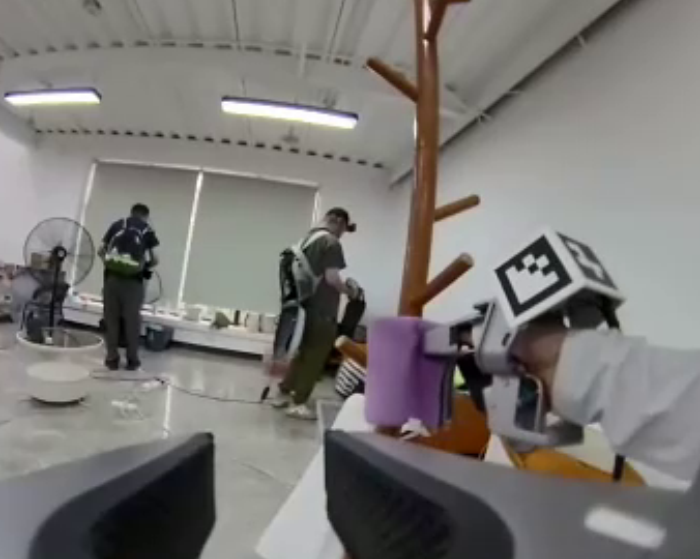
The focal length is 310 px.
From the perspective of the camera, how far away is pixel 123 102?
264.8cm

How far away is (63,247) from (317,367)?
3030 millimetres

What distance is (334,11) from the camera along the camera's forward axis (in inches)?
68.67

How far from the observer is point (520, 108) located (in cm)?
218.5

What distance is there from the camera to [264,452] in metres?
1.68

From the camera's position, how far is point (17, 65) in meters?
1.53

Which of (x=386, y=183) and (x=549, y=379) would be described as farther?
(x=386, y=183)

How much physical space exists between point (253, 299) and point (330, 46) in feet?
10.20

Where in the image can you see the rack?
(419, 193)

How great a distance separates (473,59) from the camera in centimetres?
210.1

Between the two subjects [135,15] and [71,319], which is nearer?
[135,15]

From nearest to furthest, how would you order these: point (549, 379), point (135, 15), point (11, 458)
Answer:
point (549, 379), point (11, 458), point (135, 15)

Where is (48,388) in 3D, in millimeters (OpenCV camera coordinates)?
(-1842, 706, 1316)

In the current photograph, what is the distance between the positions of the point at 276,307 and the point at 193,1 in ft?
11.52

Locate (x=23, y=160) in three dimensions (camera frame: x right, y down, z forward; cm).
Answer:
(-474.8, -188.9, 290.8)

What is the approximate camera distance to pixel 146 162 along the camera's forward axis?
11.713 feet

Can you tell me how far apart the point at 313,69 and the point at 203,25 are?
916 millimetres

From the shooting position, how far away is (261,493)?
1.28 metres
